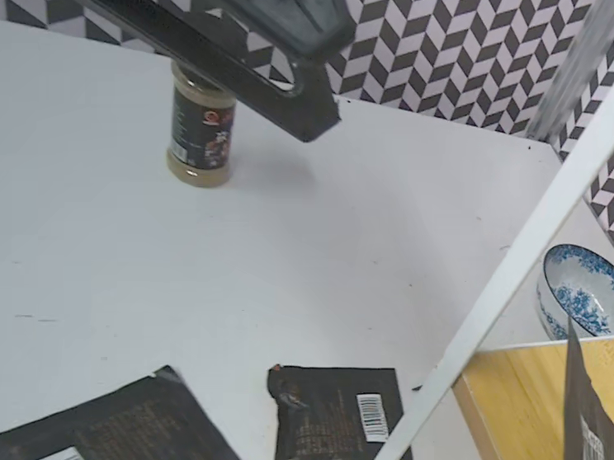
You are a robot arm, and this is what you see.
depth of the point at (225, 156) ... 0.499 meters
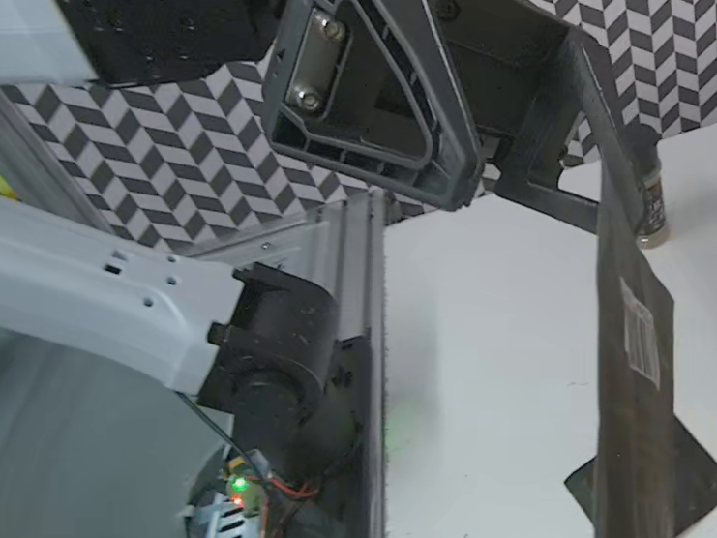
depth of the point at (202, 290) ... 0.446 meters
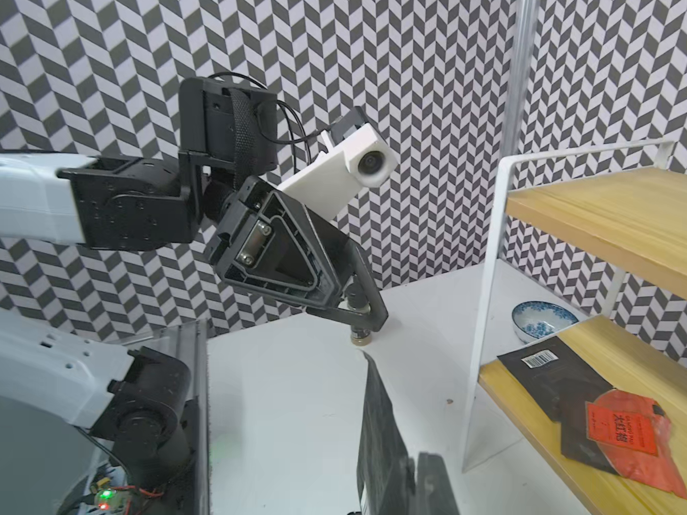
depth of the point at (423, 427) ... 0.458 meters
